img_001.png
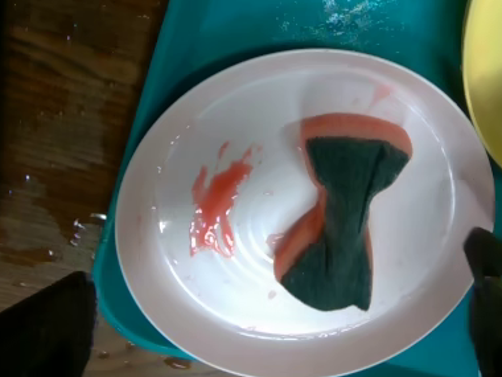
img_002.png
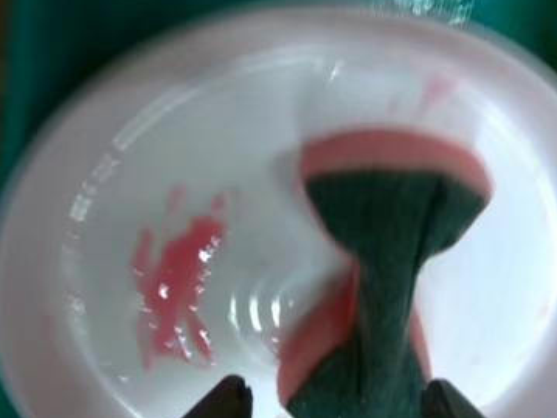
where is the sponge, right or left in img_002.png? right
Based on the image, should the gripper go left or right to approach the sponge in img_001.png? right
